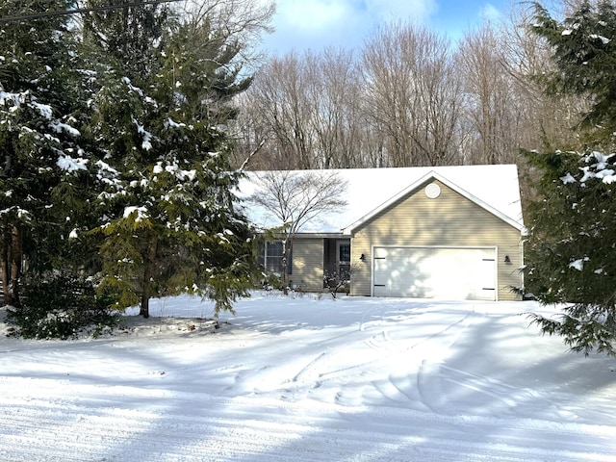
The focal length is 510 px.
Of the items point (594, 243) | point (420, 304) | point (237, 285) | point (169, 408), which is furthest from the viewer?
point (420, 304)

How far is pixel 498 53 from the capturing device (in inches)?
1177

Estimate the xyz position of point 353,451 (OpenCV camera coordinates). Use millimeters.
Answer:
(357, 1723, 3984)

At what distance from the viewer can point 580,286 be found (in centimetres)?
614

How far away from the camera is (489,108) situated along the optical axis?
3319 cm

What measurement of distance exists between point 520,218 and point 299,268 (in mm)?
8240

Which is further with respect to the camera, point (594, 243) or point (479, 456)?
point (594, 243)

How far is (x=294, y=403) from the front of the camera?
5.29 meters

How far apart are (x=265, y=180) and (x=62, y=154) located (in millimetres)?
11458

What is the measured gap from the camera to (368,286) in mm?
18547

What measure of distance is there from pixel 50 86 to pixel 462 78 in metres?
30.1

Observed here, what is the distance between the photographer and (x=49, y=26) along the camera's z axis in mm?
9359

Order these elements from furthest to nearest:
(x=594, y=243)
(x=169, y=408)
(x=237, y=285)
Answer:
1. (x=237, y=285)
2. (x=594, y=243)
3. (x=169, y=408)

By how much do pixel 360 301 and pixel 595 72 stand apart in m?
10.9

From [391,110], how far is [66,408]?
32352 millimetres

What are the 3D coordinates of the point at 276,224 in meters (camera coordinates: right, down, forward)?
(-1.24, -0.25, 20.30)

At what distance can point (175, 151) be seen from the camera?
943 cm

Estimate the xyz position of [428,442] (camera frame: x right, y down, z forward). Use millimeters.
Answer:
(996, 1741, 4211)

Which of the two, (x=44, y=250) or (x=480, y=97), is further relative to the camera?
(x=480, y=97)

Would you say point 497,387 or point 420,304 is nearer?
point 497,387

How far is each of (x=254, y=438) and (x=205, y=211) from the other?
5.45m

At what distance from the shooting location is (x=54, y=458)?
372 centimetres

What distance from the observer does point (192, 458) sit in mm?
3783
